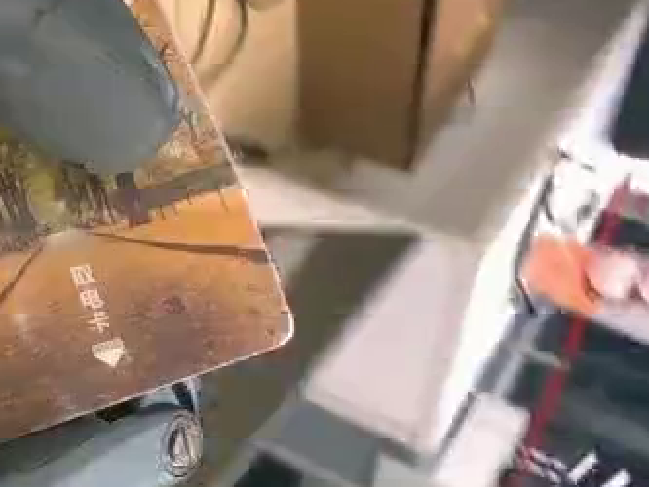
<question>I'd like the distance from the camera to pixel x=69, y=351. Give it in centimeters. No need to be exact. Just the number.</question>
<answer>11</answer>
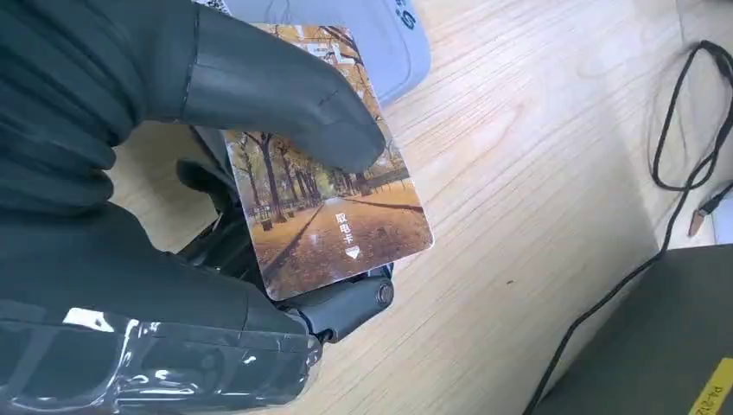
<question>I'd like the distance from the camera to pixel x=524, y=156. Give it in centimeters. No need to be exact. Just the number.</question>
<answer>29</answer>
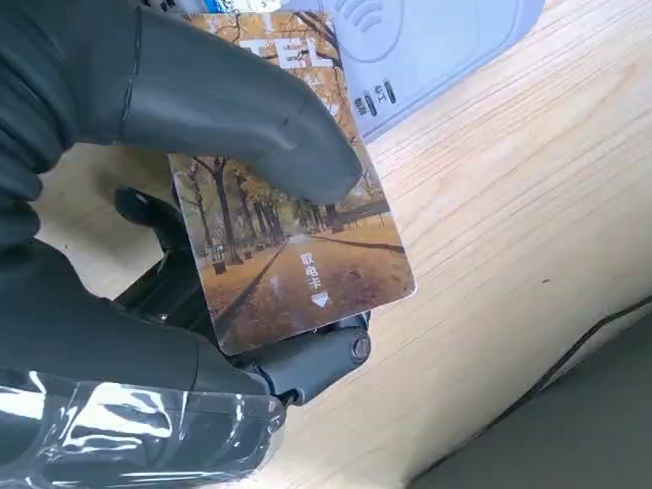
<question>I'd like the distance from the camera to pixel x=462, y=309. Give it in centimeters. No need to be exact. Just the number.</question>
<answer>27</answer>
